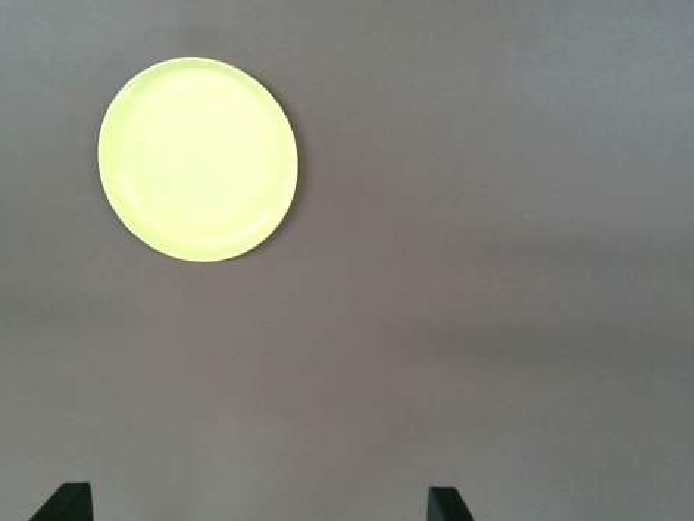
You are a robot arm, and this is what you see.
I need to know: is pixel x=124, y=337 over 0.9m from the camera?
Nope
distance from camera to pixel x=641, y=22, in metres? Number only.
0.526
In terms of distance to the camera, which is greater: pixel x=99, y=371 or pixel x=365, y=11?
pixel x=99, y=371
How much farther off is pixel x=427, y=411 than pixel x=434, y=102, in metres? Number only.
0.090
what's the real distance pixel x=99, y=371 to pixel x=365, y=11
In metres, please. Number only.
0.452
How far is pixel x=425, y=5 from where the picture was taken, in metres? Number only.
0.514
